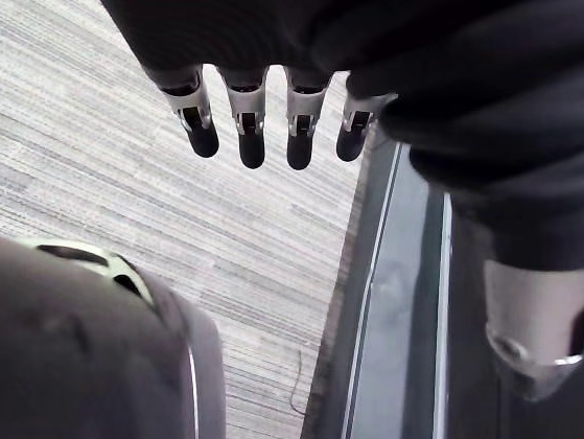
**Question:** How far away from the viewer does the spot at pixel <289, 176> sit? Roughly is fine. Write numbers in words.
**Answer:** six hundred ninety-six millimetres

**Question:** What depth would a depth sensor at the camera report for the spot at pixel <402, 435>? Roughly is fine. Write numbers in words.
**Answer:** four hundred sixty-two millimetres

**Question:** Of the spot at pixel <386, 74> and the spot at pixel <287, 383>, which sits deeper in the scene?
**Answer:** the spot at pixel <287, 383>

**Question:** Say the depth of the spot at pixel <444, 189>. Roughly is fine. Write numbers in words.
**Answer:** seventy-two millimetres

